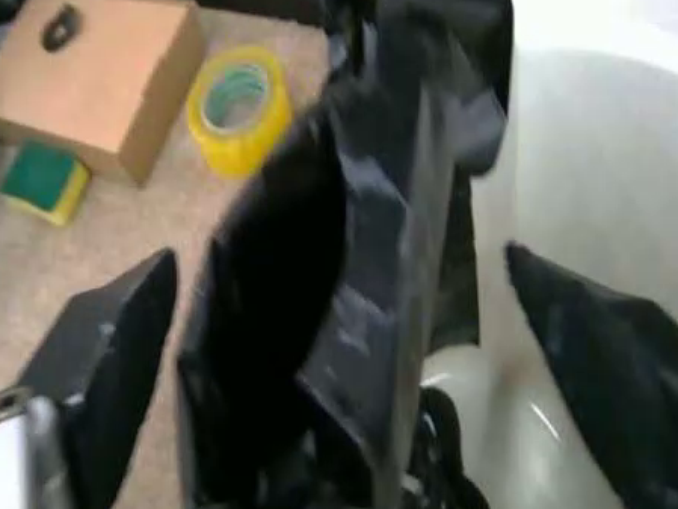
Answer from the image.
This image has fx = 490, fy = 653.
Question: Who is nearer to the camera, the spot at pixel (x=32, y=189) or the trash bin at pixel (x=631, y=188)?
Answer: The trash bin at pixel (x=631, y=188).

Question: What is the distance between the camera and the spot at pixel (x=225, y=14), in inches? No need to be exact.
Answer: Approximately 27in.

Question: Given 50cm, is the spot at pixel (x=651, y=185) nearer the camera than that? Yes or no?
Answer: Yes

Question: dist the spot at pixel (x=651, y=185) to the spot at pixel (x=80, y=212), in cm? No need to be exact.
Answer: 58cm

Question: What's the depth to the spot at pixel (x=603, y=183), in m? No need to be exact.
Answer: The spot at pixel (x=603, y=183) sits about 0.26m away.

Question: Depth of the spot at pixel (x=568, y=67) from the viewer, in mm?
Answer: That's 237mm.

